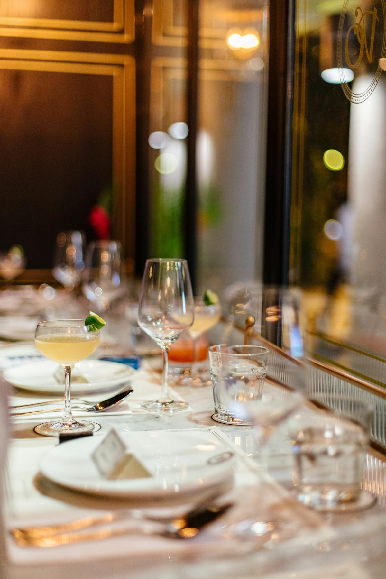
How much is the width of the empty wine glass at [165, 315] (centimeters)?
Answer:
About 8.0cm.
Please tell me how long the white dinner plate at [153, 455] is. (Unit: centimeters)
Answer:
About 21.5cm.
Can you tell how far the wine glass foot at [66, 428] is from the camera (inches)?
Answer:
About 50.4in.
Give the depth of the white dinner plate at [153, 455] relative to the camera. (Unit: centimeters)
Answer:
About 110.1cm.
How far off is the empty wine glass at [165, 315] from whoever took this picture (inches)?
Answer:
About 56.0in.
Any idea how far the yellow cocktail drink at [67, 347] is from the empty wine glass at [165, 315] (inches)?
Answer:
About 6.9in.
